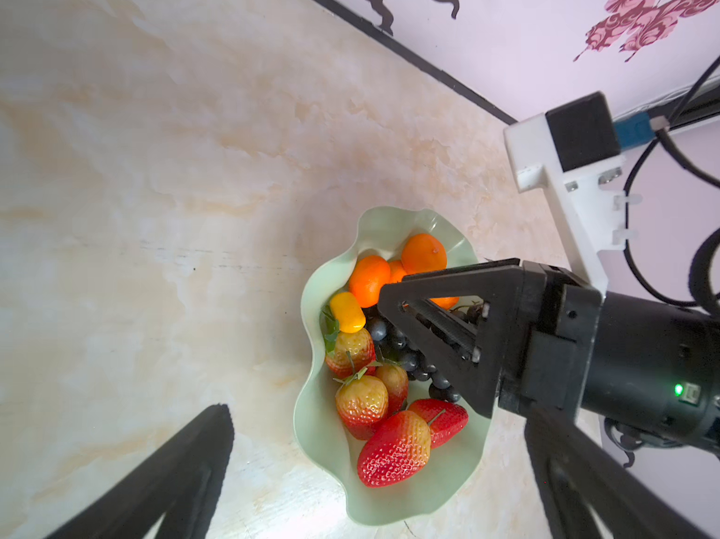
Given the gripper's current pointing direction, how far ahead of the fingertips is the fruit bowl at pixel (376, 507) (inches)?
2.3 inches along the approach axis.
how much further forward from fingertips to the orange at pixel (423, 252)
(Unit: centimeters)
I'd say 18.4 centimeters.
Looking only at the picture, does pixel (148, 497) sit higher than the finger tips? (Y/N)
N.
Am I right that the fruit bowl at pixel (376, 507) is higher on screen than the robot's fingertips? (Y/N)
N.
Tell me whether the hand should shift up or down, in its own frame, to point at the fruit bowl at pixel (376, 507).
It's down.
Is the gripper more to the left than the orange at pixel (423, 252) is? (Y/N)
Y
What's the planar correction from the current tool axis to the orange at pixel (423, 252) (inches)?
Move 1.7 inches right and 1.7 inches down.
